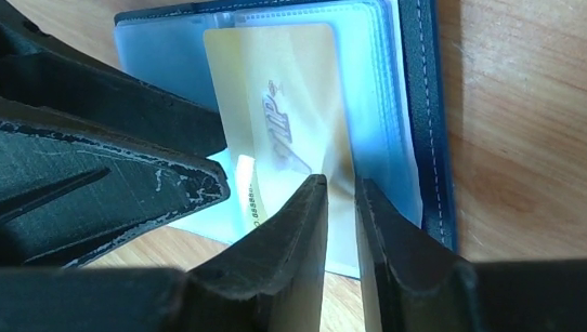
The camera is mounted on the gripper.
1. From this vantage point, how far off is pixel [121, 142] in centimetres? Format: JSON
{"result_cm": 14.3}
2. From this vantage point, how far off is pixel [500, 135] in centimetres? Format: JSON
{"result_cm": 11.8}
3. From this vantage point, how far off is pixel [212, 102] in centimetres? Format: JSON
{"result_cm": 18.4}
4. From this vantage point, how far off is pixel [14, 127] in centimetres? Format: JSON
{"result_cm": 13.1}
